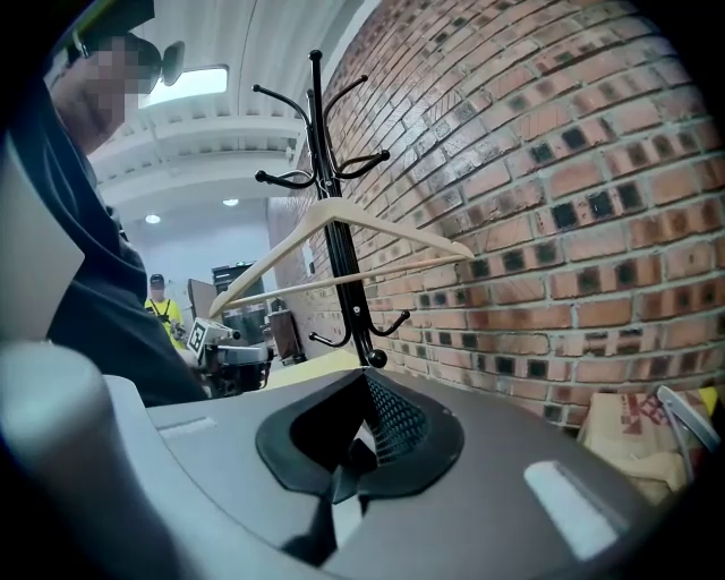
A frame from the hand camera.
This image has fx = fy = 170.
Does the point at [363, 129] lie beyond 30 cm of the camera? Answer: Yes.
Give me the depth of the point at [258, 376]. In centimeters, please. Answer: About 25.2 cm.
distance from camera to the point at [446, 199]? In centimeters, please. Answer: Roughly 37.6 cm.
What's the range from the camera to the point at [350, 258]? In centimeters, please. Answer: I'd estimate 29.6 cm.
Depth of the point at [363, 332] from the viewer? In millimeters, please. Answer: Close to 288 mm.
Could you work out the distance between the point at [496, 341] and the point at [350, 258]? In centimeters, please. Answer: I get 37.9 cm.
